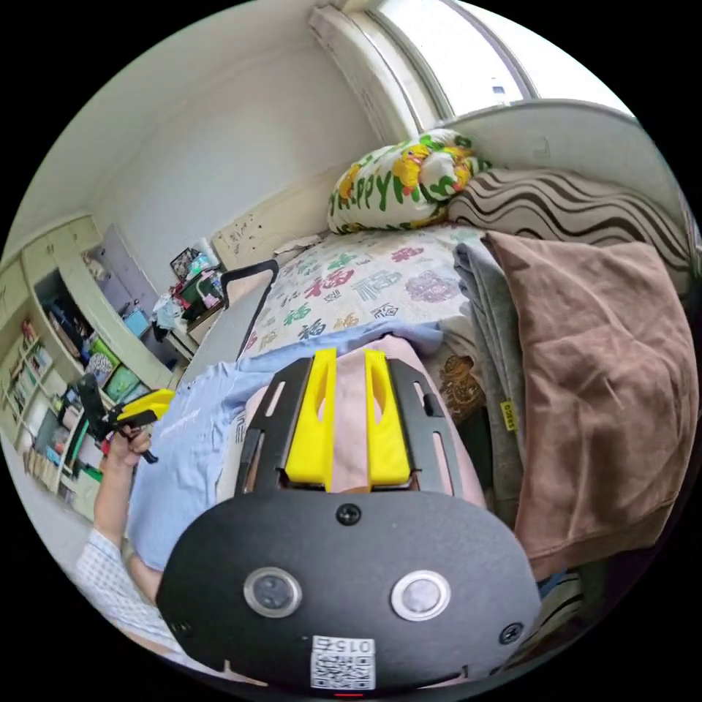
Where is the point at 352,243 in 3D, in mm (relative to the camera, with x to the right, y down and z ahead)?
(1, -665, 1120)

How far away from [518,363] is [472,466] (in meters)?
0.13

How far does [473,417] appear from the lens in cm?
23.4

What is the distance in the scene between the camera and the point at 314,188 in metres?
1.57

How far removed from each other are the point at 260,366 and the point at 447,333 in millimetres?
484

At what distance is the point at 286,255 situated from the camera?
1531 mm

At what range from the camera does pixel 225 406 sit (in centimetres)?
45.9

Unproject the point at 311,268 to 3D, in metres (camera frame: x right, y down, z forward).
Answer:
(-0.232, -0.484, 1.081)

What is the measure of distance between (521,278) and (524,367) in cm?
8.3

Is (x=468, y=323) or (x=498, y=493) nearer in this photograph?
(x=498, y=493)

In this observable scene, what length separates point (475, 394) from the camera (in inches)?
9.90

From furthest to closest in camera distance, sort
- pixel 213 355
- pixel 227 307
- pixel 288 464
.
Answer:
1. pixel 227 307
2. pixel 213 355
3. pixel 288 464

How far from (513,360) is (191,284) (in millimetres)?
2368

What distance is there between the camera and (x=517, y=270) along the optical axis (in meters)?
0.15

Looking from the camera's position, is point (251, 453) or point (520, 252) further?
point (520, 252)

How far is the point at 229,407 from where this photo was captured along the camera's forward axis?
0.45 metres

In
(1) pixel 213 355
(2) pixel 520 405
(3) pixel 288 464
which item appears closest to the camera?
(3) pixel 288 464

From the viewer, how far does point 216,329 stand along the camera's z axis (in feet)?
3.76

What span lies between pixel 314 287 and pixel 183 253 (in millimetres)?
2141

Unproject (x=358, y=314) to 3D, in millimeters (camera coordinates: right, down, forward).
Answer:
(15, -102, 511)

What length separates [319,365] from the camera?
10.4 cm

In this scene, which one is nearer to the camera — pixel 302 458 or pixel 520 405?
pixel 302 458

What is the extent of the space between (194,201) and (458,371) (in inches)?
105.53
